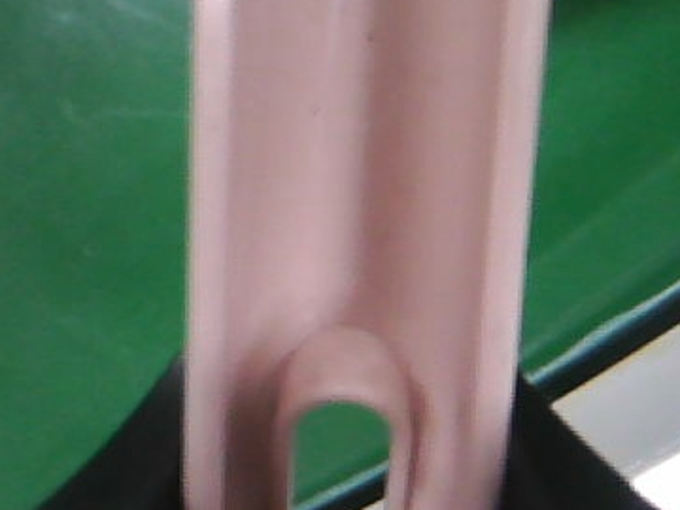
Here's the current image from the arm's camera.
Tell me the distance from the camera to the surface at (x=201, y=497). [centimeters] Approximately 8.3 cm
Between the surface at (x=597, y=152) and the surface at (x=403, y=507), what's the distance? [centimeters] Approximately 13.6 cm
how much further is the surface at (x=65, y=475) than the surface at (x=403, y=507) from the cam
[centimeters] Approximately 20.9 cm
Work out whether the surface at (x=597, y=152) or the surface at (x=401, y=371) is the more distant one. The surface at (x=597, y=152)
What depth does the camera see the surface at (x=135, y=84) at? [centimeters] Approximately 19.9 cm
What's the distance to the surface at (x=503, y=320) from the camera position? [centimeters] Approximately 9.5 cm
